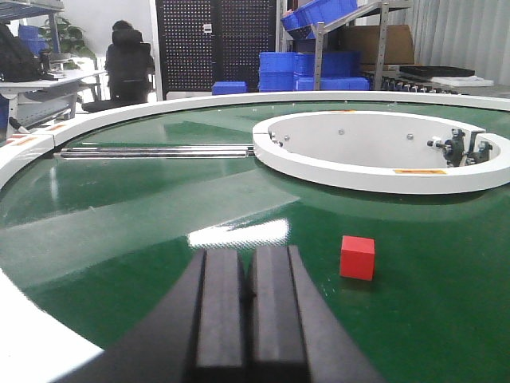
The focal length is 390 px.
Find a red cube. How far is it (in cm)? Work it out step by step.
Position in the image: (358, 257)
Edges: (355, 278), (360, 237)
Apparent size = sqrt((360 - 355)^2 + (278 - 237)^2) = 41 px
True size: about 4.8 cm
Depth = focal length * true size / apparent size = 390 * 4.8 / 41 = 45.7 cm
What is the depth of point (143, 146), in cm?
100.7
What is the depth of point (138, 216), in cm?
61.9
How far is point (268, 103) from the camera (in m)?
1.665
